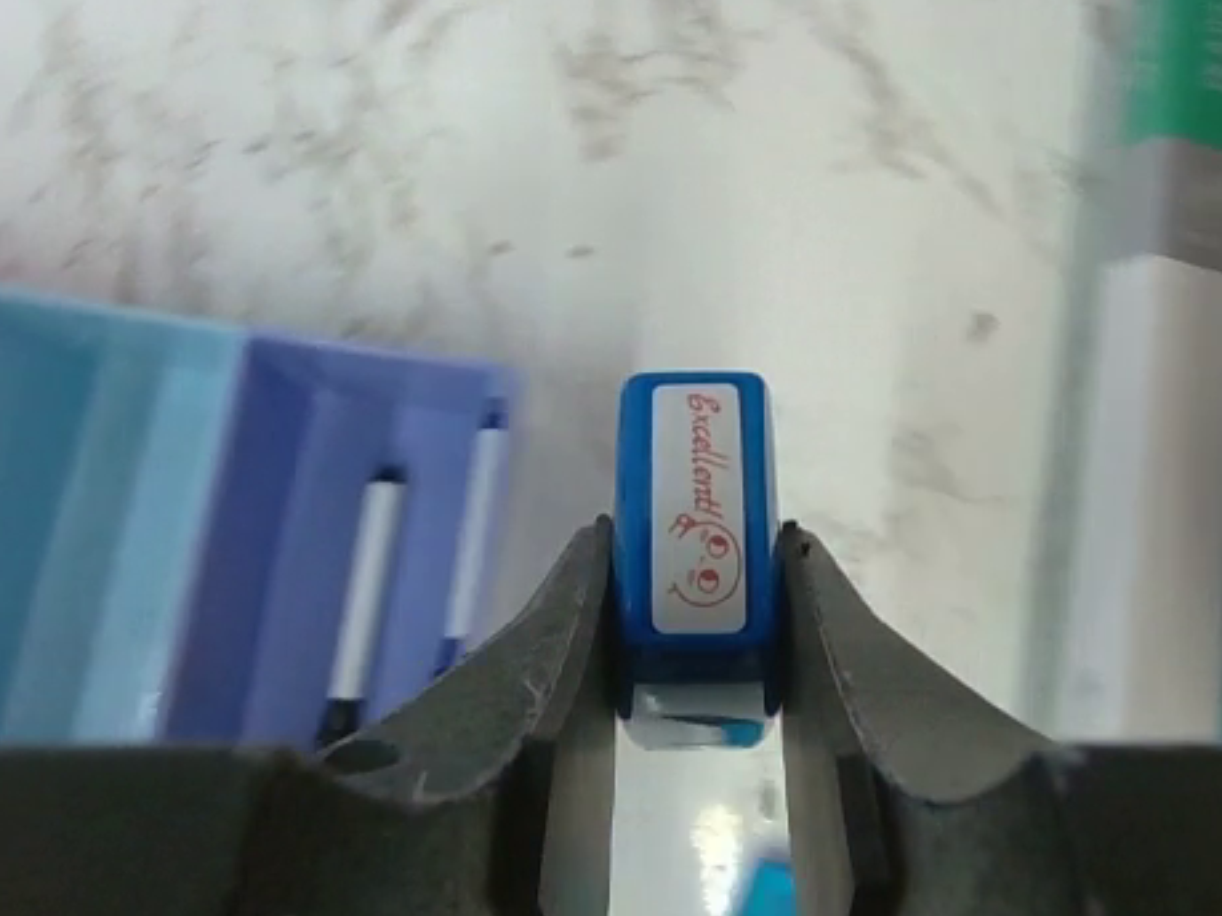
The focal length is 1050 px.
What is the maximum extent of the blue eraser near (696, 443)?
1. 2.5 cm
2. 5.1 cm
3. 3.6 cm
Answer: 2
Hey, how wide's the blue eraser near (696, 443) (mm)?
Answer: 19 mm
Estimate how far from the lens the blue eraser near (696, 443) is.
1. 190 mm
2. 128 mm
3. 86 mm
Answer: 2
